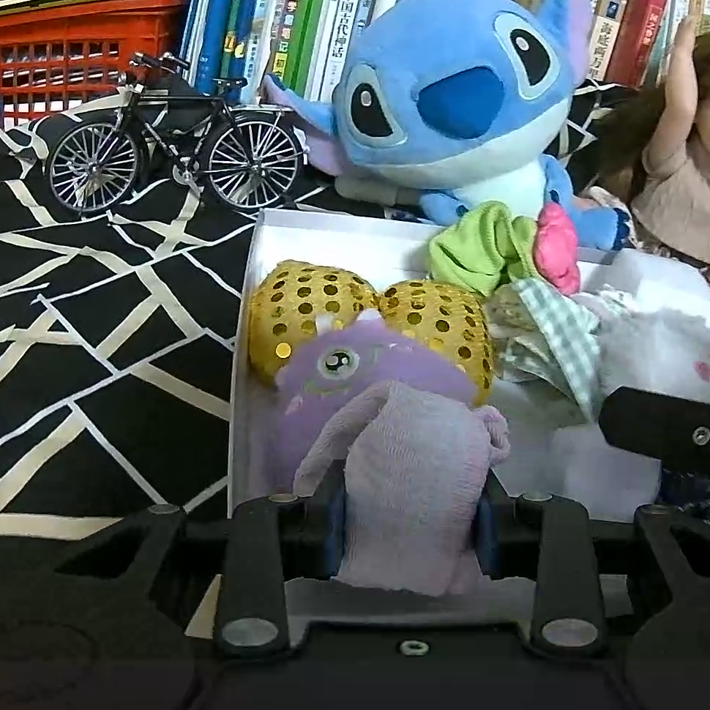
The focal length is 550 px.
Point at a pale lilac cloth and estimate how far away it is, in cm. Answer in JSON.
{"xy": [410, 466], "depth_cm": 11.8}
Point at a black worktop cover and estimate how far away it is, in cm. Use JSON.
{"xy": [15, 334], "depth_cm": 21.1}
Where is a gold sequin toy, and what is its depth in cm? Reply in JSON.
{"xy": [436, 325], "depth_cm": 23.3}
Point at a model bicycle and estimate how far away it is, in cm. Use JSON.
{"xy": [174, 136], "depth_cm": 32.7}
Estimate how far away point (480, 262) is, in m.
0.270
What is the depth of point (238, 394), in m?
0.186
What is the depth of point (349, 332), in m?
0.206
